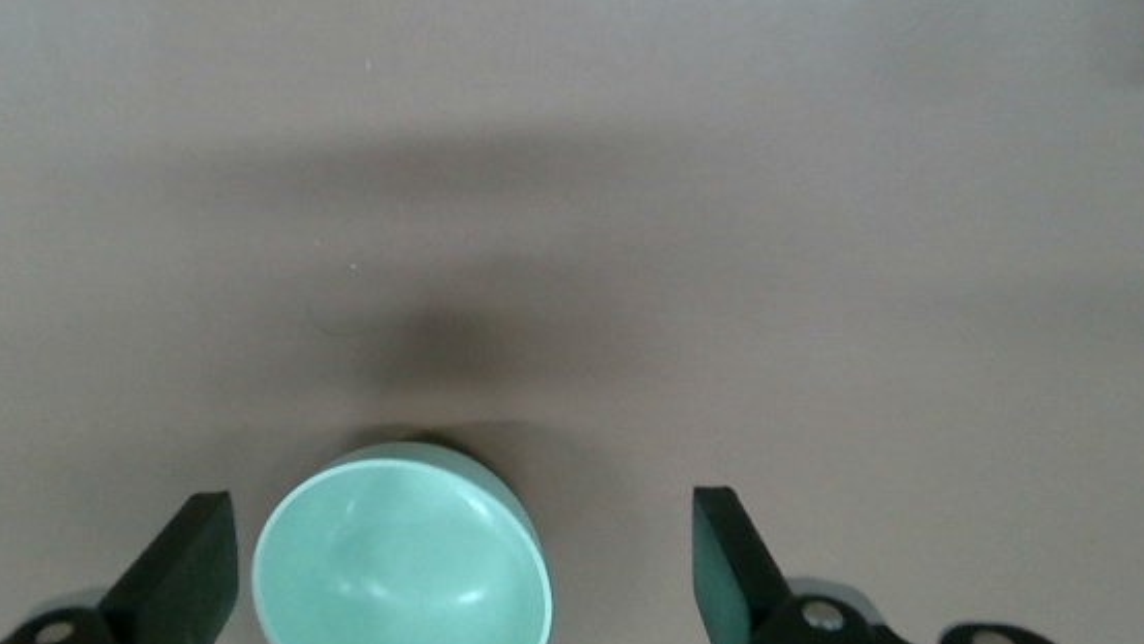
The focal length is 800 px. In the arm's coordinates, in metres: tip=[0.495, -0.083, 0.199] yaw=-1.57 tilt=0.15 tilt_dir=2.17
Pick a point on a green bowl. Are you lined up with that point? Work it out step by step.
Green bowl: pixel (403, 595)
Where the gripper would land: (544, 259)
Offset right in the image ≈ -0.070 m
Offset up in the image ≈ -0.173 m
Image right, in the arm's axes = (cos(yaw), sin(yaw)) = (cos(-1.57), sin(-1.57)) = (0.001, -1.000)
Image up, in the arm's axes = (-sin(yaw), cos(yaw)) = (1.000, 0.001)
Move = offset right × image right + offset up × image up = -0.070 × (0.001, -1.000) + (-0.173) × (1.000, 0.001) = (-0.173, 0.070) m
Goal = tip + move = (0.495, -0.083) + (-0.173, 0.070) = (0.322, -0.013) m
Length of the move = √((-0.173)² + 0.070²) = 0.187 m
Lined up (within 0.02 m)? 0.187 ≥ 0.02, so no
